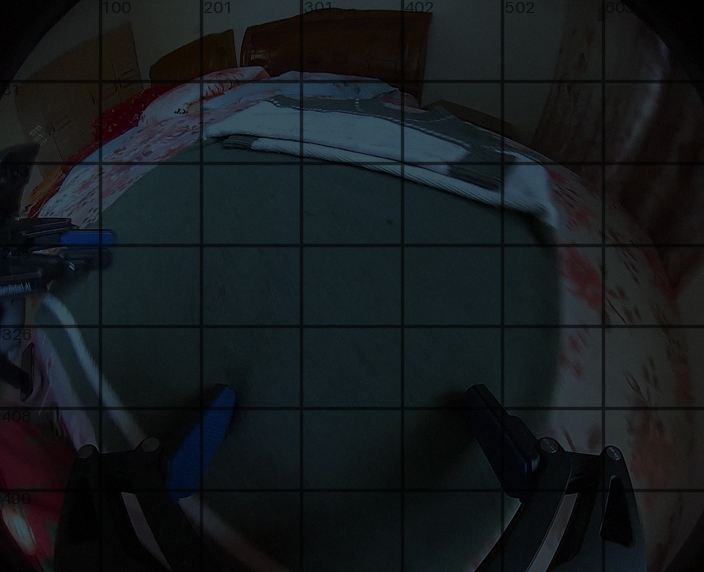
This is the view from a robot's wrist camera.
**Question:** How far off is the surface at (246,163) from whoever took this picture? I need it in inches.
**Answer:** around 8.9 inches

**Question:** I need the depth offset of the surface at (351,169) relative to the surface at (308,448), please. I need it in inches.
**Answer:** around 4.4 inches

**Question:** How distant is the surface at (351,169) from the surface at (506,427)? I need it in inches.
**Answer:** around 8.6 inches

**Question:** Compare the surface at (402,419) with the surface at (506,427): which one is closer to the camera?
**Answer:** the surface at (506,427)

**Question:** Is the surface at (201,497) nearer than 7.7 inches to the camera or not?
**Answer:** yes

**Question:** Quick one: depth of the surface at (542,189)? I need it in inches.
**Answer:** around 7.5 inches

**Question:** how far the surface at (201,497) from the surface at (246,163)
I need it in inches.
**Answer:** around 10.6 inches

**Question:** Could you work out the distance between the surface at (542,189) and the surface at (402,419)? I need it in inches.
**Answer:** around 9.4 inches

